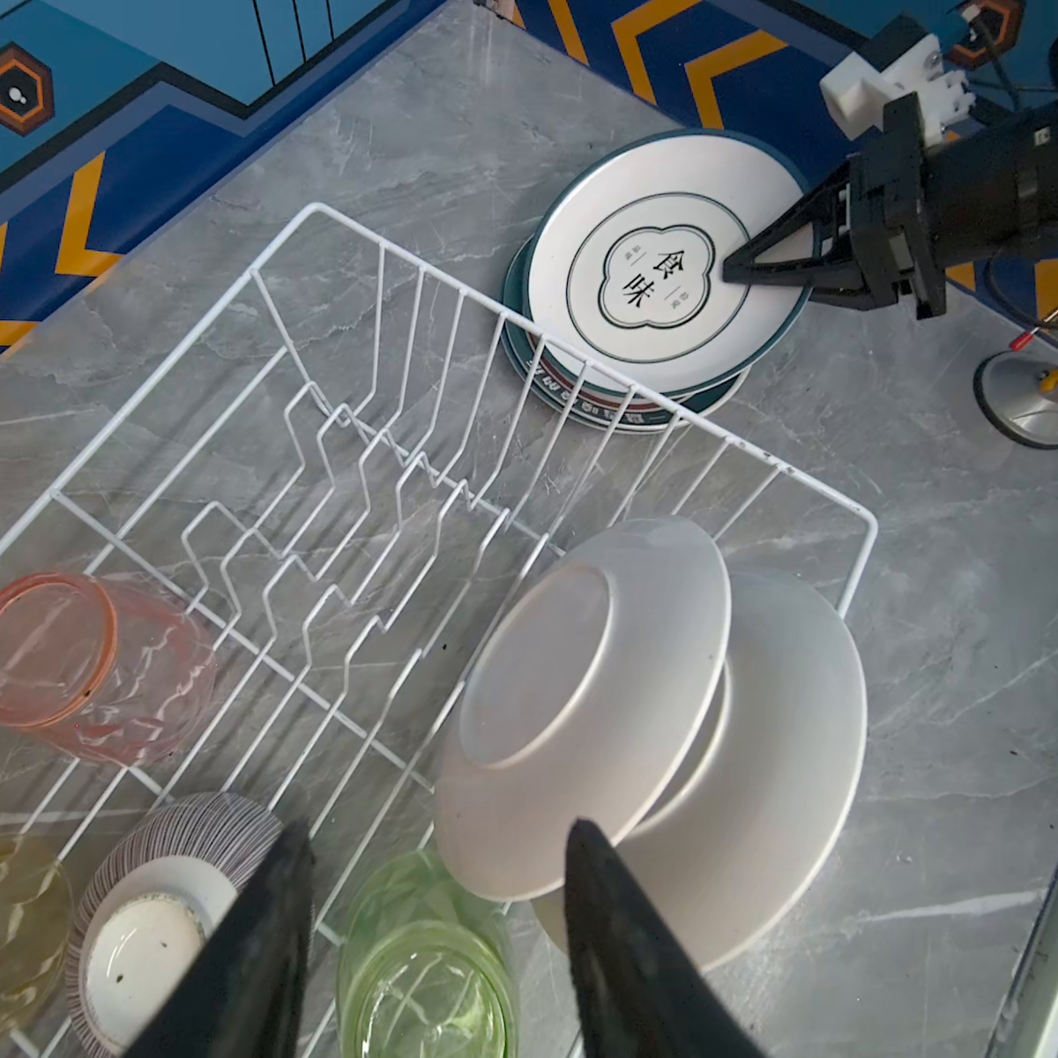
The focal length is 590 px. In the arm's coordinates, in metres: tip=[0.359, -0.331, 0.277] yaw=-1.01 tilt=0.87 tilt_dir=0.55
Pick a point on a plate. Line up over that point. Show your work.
Plate: at (594, 677)
Spot straight below the gripper: (428, 810)
Gap right in the image ≈ 0.063 m
Gap up in the image ≈ 0.047 m
Image right, in the arm's axes = (cos(yaw), sin(yaw)) = (cos(-1.01), sin(-1.01)) = (0.532, -0.847)
Image up, in the arm's axes = (-sin(yaw), cos(yaw)) = (0.847, 0.532)
Move = gap right * image right + gap up * image up = 0.063 * (0.532, -0.847) + 0.047 * (0.847, 0.532) = (0.073, -0.028) m
Goal = tip + move = (0.359, -0.331) + (0.073, -0.028) = (0.432, -0.359) m
Distance to move = sqrt(0.073^2 + (-0.028)^2) = 0.078 m
Already lined up (within 0.02 m)? 0.078 >= 0.02, so no
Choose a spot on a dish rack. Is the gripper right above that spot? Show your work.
Dish rack: at (335, 479)
Spot straight below the gripper: (428, 810)
Gap right in the image ≈ -0.064 m
Gap up in the image ≈ 0.191 m
Image right, in the arm's axes = (cos(yaw), sin(yaw)) = (cos(-1.01), sin(-1.01)) = (0.532, -0.847)
Image up, in the arm's axes = (-sin(yaw), cos(yaw)) = (0.847, 0.532)
Move = gap right * image right + gap up * image up = -0.064 * (0.532, -0.847) + 0.191 * (0.847, 0.532) = (0.128, 0.156) m
Goal = tip + move = (0.359, -0.331) + (0.128, 0.156) = (0.487, -0.175) m
Distance to move = sqrt(0.128^2 + 0.156^2) = 0.202 m
Lined up (within 0.02 m)? 0.202 >= 0.02, so no
